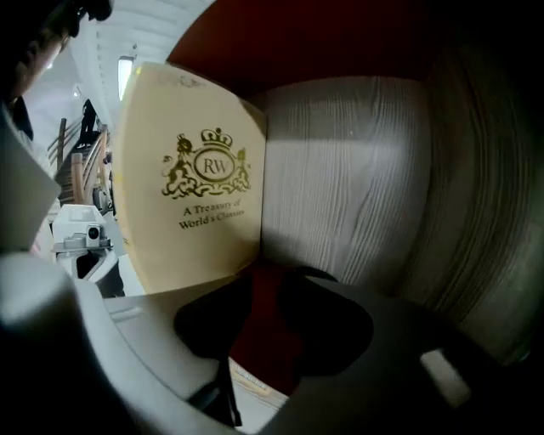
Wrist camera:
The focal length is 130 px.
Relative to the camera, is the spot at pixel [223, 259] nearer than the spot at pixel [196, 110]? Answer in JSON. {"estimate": false}
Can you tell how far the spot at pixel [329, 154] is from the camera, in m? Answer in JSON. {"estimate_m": 0.130}
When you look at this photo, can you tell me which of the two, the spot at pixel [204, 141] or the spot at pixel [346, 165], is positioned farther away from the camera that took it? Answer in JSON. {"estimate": "spot at pixel [346, 165]"}
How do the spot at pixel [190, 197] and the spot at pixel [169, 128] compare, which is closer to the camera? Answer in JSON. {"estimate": "spot at pixel [169, 128]"}
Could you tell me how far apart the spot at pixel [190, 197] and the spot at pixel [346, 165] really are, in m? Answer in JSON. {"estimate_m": 0.157}
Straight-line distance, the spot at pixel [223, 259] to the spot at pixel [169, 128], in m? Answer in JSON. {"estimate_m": 0.141}
